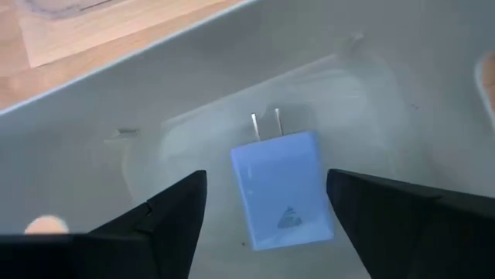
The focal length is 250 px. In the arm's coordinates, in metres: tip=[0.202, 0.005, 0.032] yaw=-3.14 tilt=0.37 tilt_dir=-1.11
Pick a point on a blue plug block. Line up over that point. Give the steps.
Blue plug block: at (275, 163)
Spot straight below the gripper: (273, 175)
Gap right in the picture ~ 0.001 m
Gap up in the picture ~ 0.006 m
Picture right, in the arm's axes = (cos(yaw), sin(yaw)) = (cos(-3.14), sin(-3.14)) = (-1.000, -0.002)
Picture up, in the arm's axes = (-sin(yaw), cos(yaw)) = (0.002, -1.000)
Move = gap right * picture right + gap up * picture up = 0.001 * (-1.000, -0.002) + 0.006 * (0.002, -1.000) = (-0.001, -0.006) m
Target = tip + move = (0.202, 0.005) + (-0.001, -0.006) = (0.201, -0.001) m
Distance to move = sqrt((-0.001)**2 + (-0.006)**2) = 0.006 m
Lined up before moving (within 0.02 m)? 0.006 < 0.02, so yes
